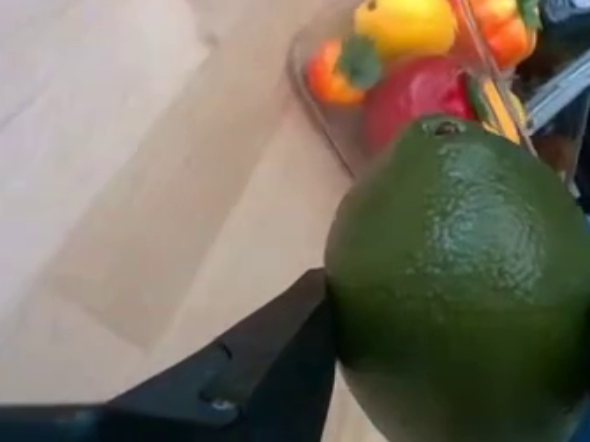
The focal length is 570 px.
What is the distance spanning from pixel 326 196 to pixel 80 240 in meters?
0.13

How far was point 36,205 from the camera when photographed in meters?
0.20

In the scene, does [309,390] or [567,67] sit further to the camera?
[567,67]

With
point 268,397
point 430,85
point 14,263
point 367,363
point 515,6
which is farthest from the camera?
point 515,6

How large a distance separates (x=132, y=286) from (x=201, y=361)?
0.15 metres

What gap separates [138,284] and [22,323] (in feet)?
0.13

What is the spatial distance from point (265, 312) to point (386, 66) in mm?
226

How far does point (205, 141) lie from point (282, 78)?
0.204ft

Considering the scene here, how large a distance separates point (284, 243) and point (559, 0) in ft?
1.27

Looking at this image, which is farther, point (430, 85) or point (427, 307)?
point (430, 85)

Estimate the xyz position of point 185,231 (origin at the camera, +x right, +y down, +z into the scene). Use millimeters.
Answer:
(-41, 4, 236)

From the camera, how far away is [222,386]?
0.07 m

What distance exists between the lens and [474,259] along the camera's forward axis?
8.3cm

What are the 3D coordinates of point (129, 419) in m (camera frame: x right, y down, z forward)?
(-0.011, 0.013, 0.041)

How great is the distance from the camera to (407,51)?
0.953ft

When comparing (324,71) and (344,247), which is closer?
(344,247)

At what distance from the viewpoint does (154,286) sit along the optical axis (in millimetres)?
222

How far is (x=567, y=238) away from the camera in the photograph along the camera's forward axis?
86 mm

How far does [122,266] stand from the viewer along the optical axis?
21.5 centimetres

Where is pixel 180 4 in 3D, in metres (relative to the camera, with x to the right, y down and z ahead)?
(-0.047, -0.092, 0.251)

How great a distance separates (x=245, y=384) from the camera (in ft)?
0.22

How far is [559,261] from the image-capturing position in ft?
0.28

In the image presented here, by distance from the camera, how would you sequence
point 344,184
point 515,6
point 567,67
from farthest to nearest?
point 567,67 → point 515,6 → point 344,184
